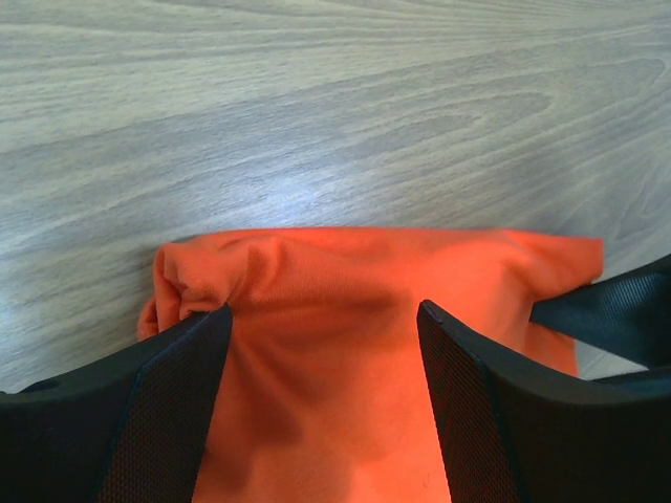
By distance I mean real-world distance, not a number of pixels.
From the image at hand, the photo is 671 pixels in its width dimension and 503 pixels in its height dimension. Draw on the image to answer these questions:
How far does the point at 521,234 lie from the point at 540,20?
0.133 meters

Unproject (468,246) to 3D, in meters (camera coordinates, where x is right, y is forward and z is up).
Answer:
(0.061, 0.194, 0.005)

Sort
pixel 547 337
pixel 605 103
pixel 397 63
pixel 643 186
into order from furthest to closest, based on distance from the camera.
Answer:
pixel 643 186
pixel 605 103
pixel 547 337
pixel 397 63

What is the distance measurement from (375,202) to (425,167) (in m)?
0.035

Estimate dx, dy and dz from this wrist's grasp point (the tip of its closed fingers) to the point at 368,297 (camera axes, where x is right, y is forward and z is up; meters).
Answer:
(0.018, 0.014, 0.003)

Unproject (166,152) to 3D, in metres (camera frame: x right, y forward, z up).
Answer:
(-0.061, 0.144, 0.037)

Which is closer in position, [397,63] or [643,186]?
[397,63]

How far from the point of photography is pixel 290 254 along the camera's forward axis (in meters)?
0.151

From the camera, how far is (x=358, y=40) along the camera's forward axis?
0.181 meters

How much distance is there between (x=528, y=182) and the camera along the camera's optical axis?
24.1 centimetres

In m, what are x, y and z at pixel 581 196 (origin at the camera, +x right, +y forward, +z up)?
(0.160, 0.267, 0.039)

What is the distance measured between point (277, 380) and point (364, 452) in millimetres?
49

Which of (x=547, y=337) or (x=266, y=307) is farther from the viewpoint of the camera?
(x=547, y=337)

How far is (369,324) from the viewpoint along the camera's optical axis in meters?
0.166

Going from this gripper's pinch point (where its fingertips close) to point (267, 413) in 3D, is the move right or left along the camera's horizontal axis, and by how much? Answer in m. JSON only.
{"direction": "left", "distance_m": 0.020}

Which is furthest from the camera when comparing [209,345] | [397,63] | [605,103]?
[605,103]

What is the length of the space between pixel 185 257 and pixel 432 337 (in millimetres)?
82

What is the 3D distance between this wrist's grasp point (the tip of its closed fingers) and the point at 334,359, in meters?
0.026

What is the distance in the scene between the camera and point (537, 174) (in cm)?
24.5

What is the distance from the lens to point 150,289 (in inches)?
5.66

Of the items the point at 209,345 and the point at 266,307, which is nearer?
the point at 209,345

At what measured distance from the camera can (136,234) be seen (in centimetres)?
14.1

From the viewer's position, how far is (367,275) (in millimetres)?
163

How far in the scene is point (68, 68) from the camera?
0.129m

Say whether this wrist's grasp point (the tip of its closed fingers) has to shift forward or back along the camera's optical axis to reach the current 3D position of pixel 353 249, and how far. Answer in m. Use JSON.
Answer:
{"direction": "forward", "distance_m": 0.022}

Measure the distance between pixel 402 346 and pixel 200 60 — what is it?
13.6cm

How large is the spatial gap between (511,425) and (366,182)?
5.25 inches
